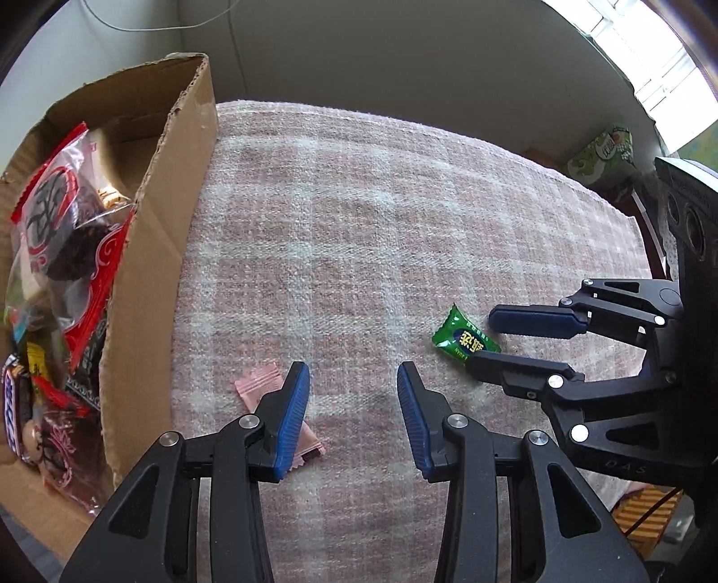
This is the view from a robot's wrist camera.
* **sensor-to-surface at 387,248 distance:** 15 cm.
* **depth to the cardboard box @ 165,250:** 10 cm.
* **farther object (the surface at 503,178 | the pink candy @ 258,385):** The surface at 503,178.
* **d(the cardboard box @ 165,250, the pink candy @ 258,385):** 7 cm.
* **the surface at 523,405 depth:** 14 cm.
* **less depth (the surface at 258,376 vs the surface at 425,160):** The surface at 258,376.
